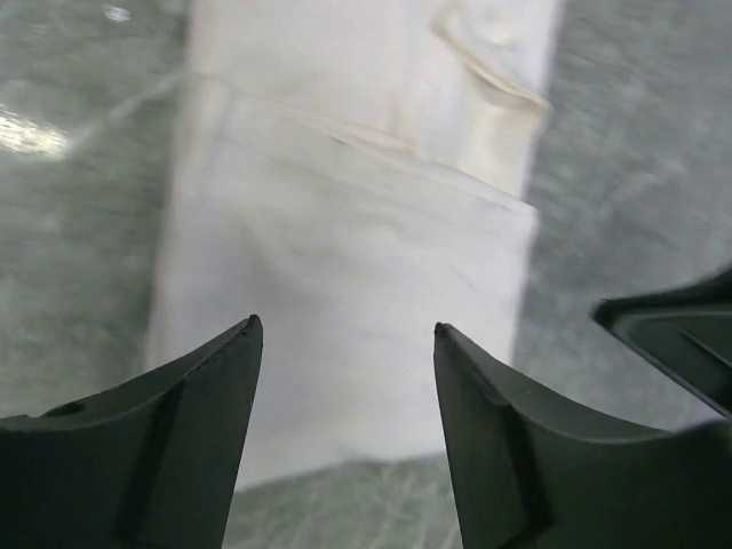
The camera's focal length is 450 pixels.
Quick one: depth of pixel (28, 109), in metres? 0.17 m
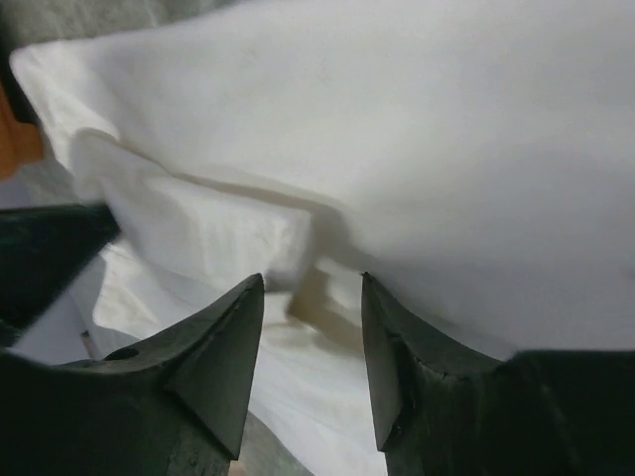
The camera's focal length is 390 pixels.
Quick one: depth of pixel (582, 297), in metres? 0.10 m
